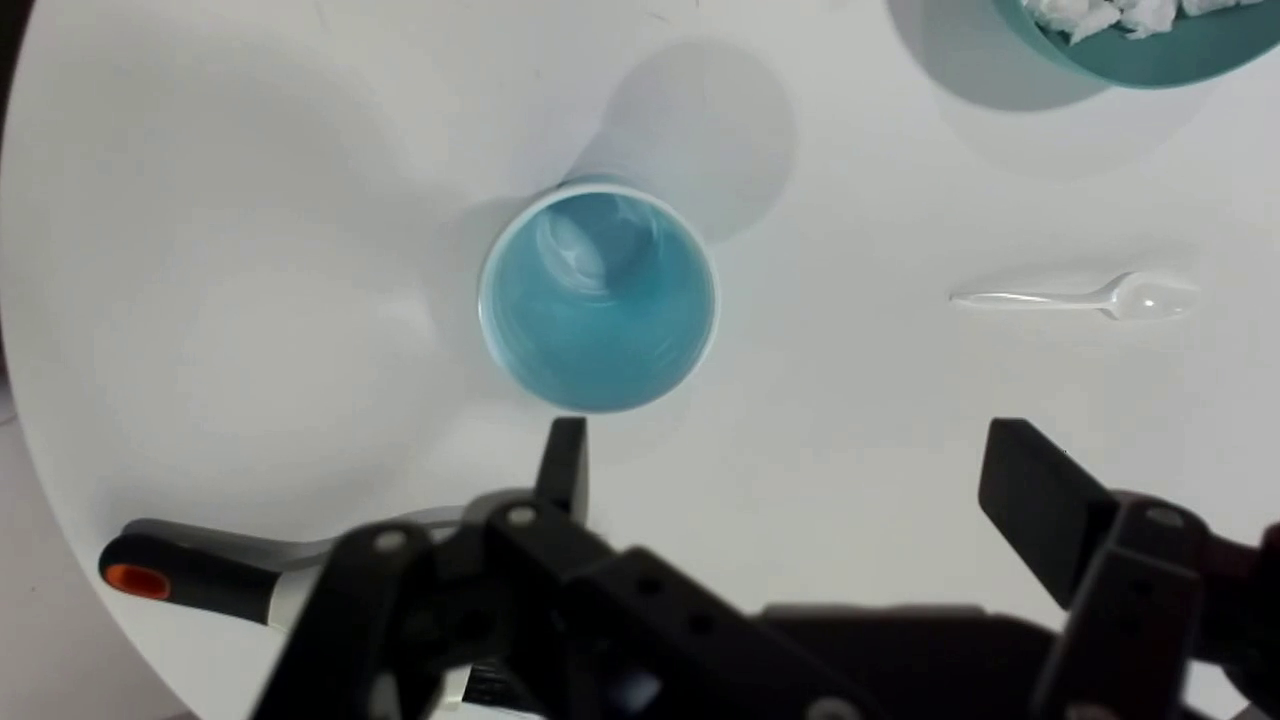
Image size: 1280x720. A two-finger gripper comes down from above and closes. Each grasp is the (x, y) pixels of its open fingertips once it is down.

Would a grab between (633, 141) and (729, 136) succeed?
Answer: No

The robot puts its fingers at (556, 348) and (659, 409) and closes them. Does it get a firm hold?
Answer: No

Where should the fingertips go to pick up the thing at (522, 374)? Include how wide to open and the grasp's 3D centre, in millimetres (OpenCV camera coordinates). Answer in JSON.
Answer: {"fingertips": [[638, 229], [733, 223]], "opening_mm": 45, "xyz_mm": [19, -64, 346]}

